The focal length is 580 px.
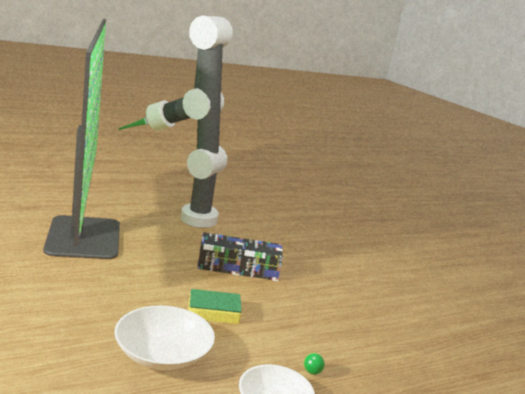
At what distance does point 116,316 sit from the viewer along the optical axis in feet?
3.806

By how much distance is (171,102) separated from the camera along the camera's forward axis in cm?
159.8

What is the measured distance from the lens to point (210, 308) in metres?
1.187

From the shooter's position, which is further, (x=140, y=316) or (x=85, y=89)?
(x=140, y=316)

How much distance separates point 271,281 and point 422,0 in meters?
4.408

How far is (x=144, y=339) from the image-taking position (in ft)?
3.598

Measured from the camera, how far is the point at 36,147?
2.026 meters

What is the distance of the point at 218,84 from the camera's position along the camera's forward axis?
1.527m

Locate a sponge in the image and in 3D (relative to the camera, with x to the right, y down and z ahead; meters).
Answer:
(216, 305), at (-0.095, 0.224, 1.198)

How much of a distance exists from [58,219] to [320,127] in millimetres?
1842

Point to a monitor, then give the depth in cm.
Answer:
(93, 229), 148.2 cm

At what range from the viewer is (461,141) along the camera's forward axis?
3.377 m

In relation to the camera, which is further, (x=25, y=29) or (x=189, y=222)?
(x=25, y=29)

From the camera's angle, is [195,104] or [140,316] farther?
[195,104]

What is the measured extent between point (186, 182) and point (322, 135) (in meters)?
1.148

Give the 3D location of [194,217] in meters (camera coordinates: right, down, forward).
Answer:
(-0.189, 0.058, 1.611)

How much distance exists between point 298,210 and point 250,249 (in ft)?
1.696

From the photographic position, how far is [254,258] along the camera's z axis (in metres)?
1.389

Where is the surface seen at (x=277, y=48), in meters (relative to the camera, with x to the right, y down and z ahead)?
(0.128, -1.250, 4.918)
